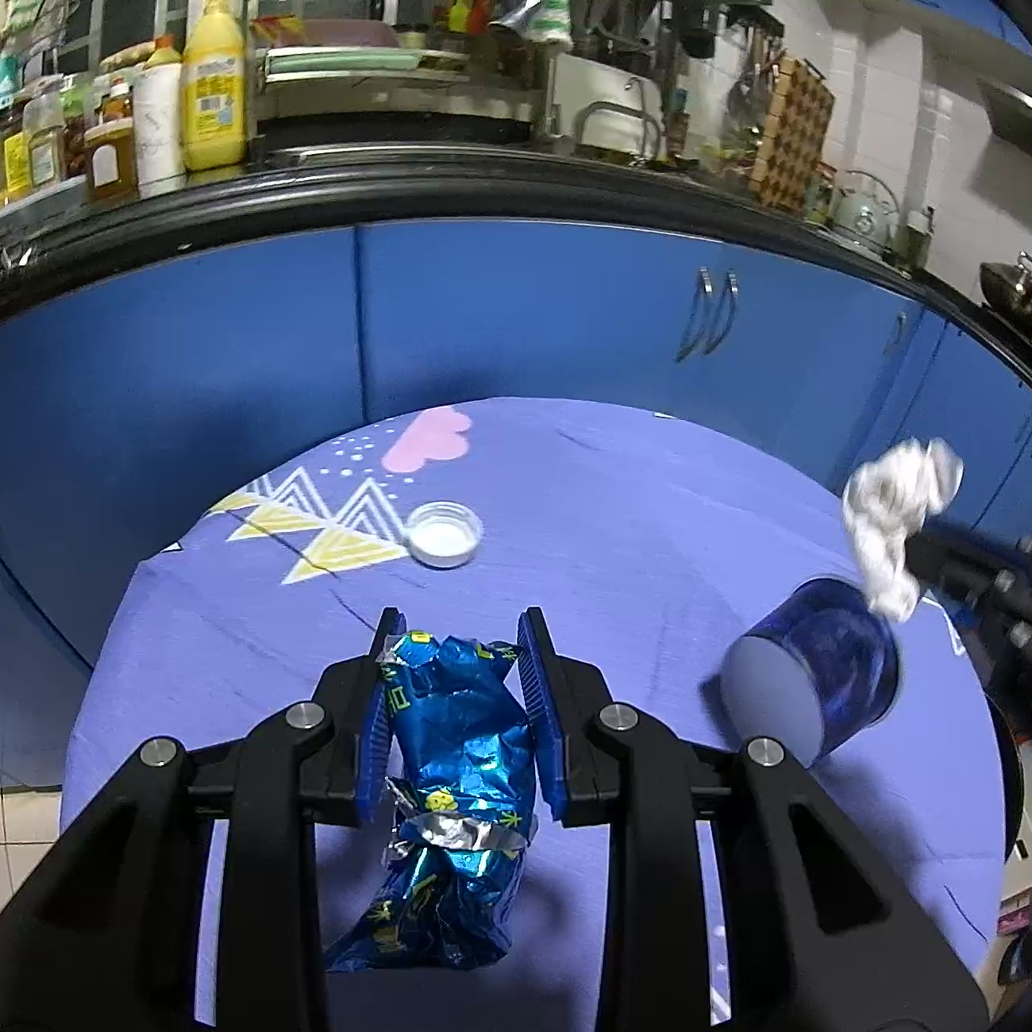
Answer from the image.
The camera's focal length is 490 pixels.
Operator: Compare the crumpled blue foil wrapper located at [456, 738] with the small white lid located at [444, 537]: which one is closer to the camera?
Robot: The closer one is the crumpled blue foil wrapper.
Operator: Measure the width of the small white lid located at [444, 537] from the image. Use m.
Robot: About 0.044 metres.
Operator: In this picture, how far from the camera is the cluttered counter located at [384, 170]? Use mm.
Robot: Maybe 269 millimetres.
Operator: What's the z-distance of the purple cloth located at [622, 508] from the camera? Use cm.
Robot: 30.5 centimetres or so.
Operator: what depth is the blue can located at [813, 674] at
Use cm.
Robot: Approximately 13.9 centimetres.
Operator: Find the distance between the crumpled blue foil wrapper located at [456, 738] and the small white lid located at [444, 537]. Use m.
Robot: Somewhere around 0.183 metres.
